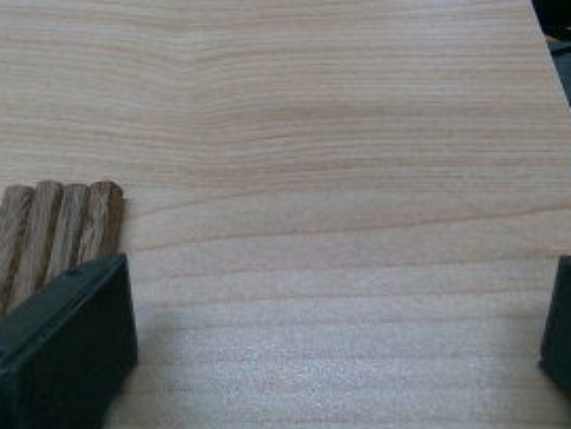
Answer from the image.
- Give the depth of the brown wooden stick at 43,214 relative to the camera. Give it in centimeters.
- 10.9 cm
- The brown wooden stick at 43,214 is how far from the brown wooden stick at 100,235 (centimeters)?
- 1.6 cm
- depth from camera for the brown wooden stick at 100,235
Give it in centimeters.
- 10.6 cm
